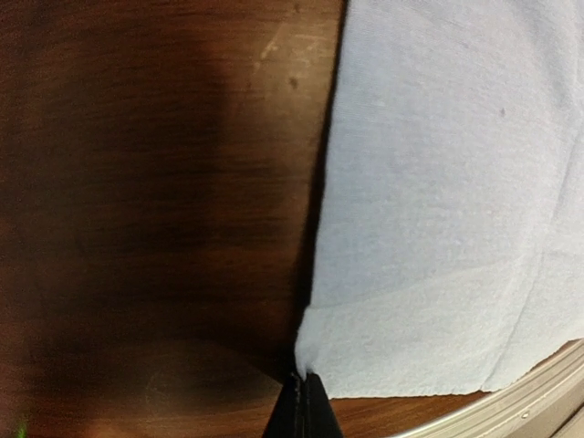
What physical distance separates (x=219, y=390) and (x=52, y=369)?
57 millimetres

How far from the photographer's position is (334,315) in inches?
3.33

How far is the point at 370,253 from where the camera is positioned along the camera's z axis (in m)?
0.079

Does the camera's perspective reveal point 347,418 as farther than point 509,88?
Yes

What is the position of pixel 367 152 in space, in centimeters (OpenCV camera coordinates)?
(1.6, -1.7, 6.8)

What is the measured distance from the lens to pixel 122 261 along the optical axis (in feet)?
0.208

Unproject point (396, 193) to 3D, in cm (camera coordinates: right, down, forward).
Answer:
(2.4, -0.9, 7.4)

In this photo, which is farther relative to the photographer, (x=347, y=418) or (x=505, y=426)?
(x=505, y=426)

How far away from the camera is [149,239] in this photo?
63mm

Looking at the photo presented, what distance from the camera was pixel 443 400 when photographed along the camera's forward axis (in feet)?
0.429

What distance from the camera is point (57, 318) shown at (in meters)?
0.063

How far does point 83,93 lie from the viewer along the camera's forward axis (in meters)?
0.046

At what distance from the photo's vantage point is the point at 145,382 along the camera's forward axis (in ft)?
0.261

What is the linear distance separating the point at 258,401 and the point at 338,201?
7.4cm

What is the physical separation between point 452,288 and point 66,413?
14.8 cm

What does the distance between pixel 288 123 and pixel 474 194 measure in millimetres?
58

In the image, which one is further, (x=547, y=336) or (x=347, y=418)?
(x=547, y=336)
